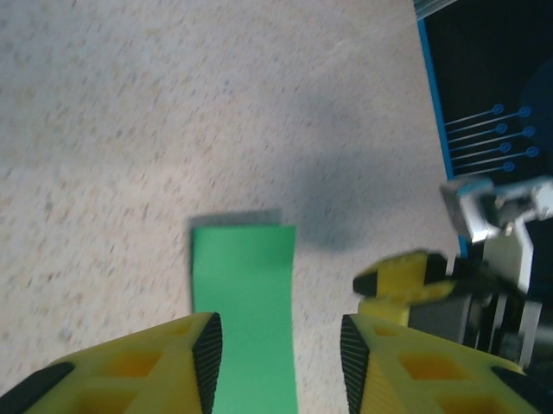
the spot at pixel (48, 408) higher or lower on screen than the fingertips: lower
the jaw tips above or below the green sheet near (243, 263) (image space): below
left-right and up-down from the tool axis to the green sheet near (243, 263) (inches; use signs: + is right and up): (-1.2, -3.5)
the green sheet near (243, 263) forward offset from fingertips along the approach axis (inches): 5.9
